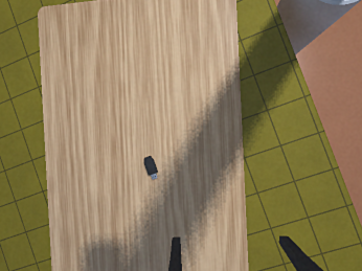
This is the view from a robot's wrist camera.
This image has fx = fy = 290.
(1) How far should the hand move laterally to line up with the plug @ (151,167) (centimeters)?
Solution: left: 5.5
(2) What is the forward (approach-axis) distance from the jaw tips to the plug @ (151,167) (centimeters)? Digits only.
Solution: 24.5
